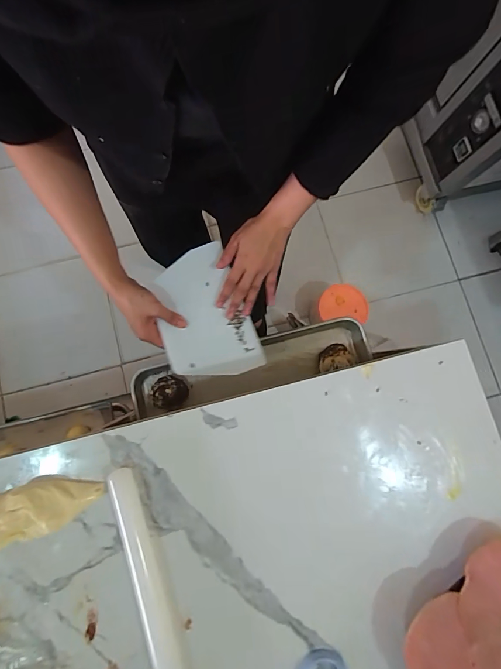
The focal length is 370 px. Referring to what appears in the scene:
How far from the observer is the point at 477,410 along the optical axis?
442 millimetres

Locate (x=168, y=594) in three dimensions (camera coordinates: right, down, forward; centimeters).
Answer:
(-8.5, 25.9, 38.3)

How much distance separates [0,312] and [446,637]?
4.508ft

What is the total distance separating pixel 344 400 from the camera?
0.426 m

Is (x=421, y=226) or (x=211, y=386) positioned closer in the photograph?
(x=211, y=386)

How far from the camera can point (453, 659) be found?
394 mm

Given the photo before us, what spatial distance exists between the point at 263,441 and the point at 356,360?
0.977 ft

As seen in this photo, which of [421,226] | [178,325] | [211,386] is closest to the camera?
[178,325]

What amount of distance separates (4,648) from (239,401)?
0.324 meters

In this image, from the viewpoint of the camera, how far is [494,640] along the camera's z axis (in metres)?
0.407

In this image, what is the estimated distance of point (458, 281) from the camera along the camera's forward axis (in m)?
1.371

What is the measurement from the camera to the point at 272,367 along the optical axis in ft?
2.154

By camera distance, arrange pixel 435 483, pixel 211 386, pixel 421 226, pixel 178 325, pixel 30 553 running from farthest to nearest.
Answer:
pixel 421 226
pixel 211 386
pixel 178 325
pixel 435 483
pixel 30 553

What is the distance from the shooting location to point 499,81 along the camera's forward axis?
91.3cm

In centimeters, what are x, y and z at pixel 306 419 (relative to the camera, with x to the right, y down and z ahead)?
(5.9, 9.1, 42.2)

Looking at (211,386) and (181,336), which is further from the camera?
(211,386)

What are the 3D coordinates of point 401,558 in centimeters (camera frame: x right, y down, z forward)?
(15.0, 22.4, 40.6)

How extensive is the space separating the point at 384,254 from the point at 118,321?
1003mm

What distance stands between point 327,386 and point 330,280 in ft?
3.100

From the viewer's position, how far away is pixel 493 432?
0.442 m

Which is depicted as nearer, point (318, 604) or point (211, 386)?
point (318, 604)

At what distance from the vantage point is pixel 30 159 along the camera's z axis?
1.223ft

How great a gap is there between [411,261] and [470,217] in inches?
11.76
